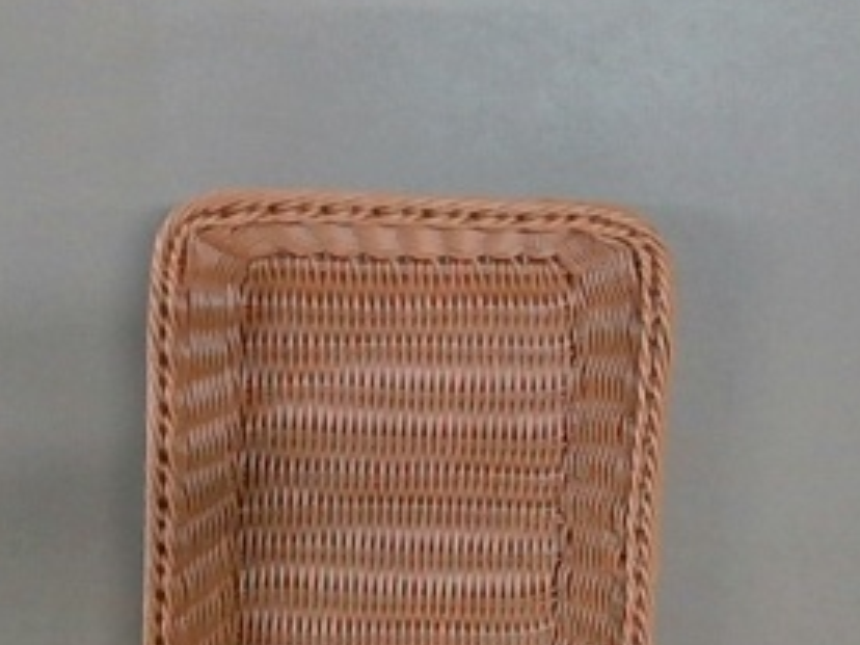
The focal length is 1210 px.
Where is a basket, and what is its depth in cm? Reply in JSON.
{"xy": [409, 394], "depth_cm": 62.4}
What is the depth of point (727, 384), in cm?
62.8
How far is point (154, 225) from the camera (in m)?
0.611
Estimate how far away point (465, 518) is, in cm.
63.0
